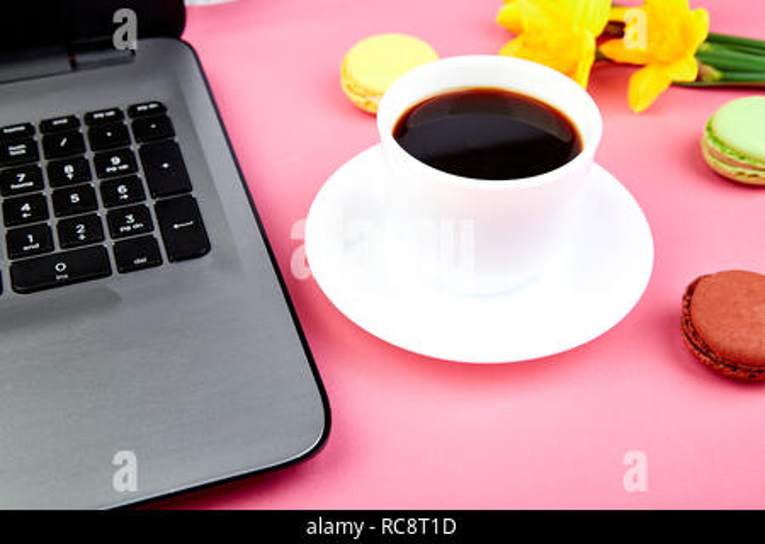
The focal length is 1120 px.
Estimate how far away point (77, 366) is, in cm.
35.8
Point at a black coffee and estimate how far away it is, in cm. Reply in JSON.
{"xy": [488, 135], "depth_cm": 39.2}
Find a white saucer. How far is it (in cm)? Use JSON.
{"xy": [476, 320], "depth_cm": 37.1}
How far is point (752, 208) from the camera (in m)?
0.422
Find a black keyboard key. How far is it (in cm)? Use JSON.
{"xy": [60, 269], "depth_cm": 37.9}
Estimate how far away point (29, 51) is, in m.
0.454
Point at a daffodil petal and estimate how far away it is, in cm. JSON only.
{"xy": [646, 87], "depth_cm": 45.2}
